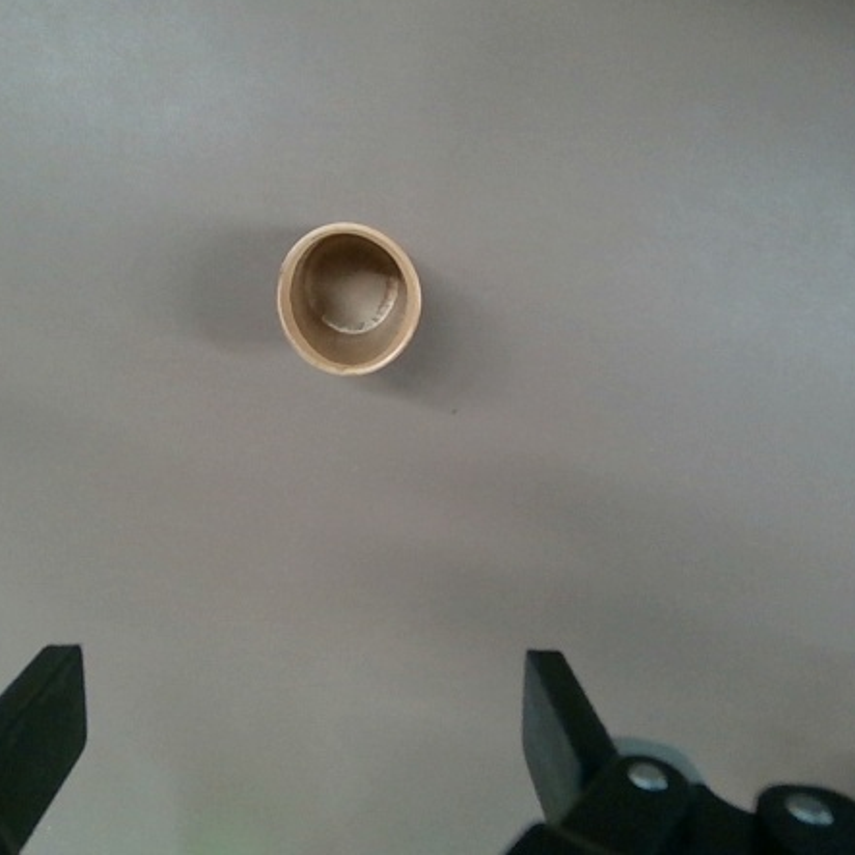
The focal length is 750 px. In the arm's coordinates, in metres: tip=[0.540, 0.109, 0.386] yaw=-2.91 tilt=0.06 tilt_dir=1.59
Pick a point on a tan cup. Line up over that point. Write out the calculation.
Tan cup: at (350, 286)
Spot straight below the gripper: (348, 382)
Offset right in the image ≈ 0.002 m
Offset up in the image ≈ 0.070 m
Image right, in the arm's axes = (cos(yaw), sin(yaw)) = (cos(-2.91), sin(-2.91)) = (-0.973, -0.230)
Image up, in the arm's axes = (-sin(yaw), cos(yaw)) = (0.230, -0.973)
Move = offset right · image right + offset up · image up = 0.002 · (-0.973, -0.230) + 0.070 · (0.230, -0.973) = (0.014, -0.069) m
Goal = tip + move = (0.540, 0.109) + (0.014, -0.069) = (0.554, 0.040) m
Length of the move = √(0.014² + (-0.069)²) = 0.070 m
Lined up before the move (within 0.02 m)? 0.070 ≥ 0.02, so no
